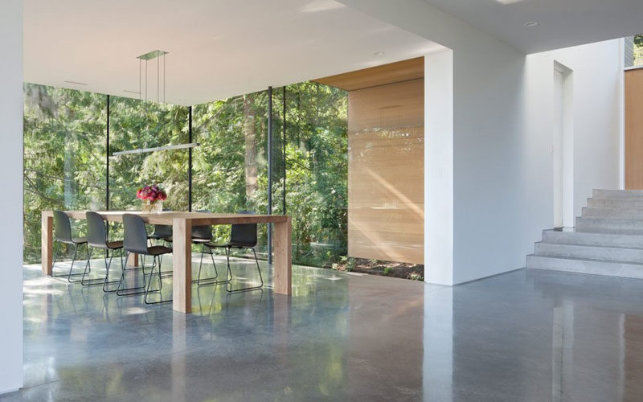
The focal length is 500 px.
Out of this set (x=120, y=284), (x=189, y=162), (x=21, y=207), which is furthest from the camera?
(x=189, y=162)

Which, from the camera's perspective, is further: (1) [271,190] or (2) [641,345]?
(1) [271,190]

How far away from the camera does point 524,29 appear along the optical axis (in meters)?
5.58

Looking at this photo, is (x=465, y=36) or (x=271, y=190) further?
(x=271, y=190)

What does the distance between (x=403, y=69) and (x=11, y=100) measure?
4697 mm

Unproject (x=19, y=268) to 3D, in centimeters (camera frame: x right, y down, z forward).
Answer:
(-151, 34, 252)

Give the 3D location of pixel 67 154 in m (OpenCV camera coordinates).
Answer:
(-3.67, -0.67, 7.29)

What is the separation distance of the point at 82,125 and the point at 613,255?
7478mm

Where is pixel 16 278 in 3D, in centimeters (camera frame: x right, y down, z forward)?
(-151, 38, 250)

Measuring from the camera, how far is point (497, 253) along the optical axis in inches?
241

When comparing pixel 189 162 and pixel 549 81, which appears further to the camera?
pixel 189 162

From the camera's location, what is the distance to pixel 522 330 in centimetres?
360

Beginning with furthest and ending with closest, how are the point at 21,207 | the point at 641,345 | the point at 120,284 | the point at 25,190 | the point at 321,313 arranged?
the point at 25,190, the point at 120,284, the point at 321,313, the point at 641,345, the point at 21,207

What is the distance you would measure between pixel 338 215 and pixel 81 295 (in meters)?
3.61

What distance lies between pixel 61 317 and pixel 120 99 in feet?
15.5

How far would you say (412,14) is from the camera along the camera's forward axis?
4734mm

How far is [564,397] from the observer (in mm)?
2336

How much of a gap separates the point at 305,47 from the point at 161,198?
2.40 metres

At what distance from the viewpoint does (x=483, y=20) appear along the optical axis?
17.6ft

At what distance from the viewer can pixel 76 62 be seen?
5.85m

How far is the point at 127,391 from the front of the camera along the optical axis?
2.41 meters

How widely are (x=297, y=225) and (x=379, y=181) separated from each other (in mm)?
1339

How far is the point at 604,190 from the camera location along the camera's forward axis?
841cm
